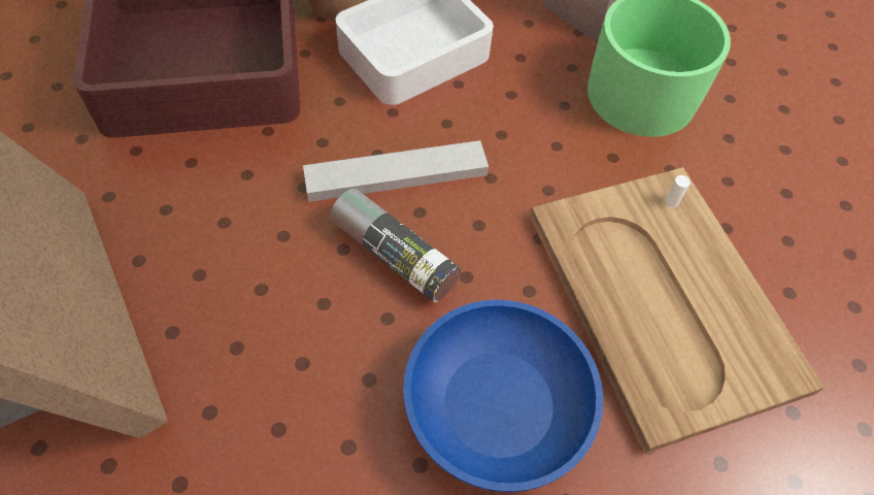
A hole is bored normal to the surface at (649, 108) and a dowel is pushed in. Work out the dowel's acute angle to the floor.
roughly 2 degrees
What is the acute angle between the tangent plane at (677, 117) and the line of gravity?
roughly 3 degrees
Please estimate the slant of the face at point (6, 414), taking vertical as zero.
roughly 0 degrees
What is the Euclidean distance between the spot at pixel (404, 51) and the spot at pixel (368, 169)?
roughly 3.8 inches
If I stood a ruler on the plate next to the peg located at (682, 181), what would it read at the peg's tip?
roughly 0.7 inches
